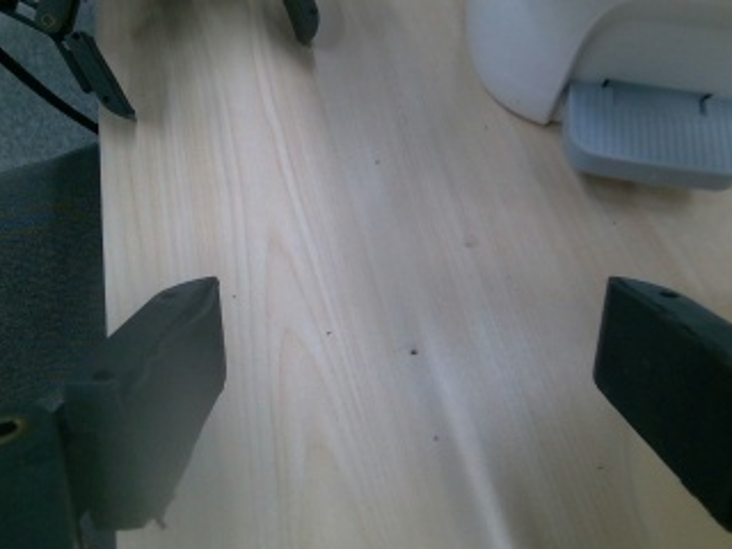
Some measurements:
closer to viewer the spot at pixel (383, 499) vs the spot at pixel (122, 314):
The spot at pixel (383, 499)
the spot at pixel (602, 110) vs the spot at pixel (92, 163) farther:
The spot at pixel (92, 163)
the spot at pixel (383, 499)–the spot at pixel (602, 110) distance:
6.6 inches
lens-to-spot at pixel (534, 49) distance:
7.6 inches
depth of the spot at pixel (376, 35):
10.2 inches
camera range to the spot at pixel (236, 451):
6.9 inches
